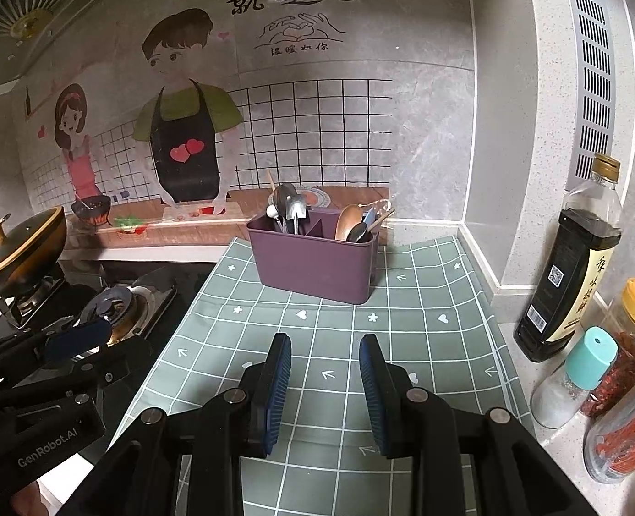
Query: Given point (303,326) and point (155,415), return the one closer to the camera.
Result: point (155,415)
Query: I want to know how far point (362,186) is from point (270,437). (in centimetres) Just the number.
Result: 46.7
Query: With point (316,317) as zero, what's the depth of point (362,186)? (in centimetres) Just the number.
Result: 10.4
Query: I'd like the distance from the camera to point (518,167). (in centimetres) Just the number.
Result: 26.9
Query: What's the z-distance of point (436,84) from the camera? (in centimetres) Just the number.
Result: 36.7
